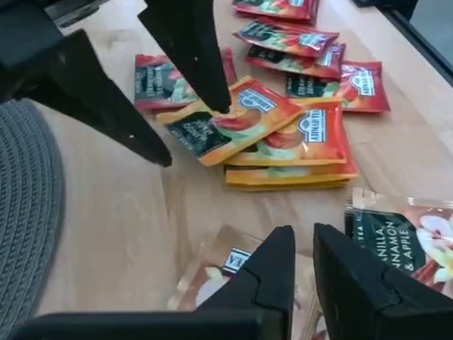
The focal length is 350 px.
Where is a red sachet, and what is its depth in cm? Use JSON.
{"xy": [300, 41], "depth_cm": 28.0}
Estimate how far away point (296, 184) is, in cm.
20.4
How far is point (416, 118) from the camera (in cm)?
25.3
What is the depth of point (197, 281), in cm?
16.8
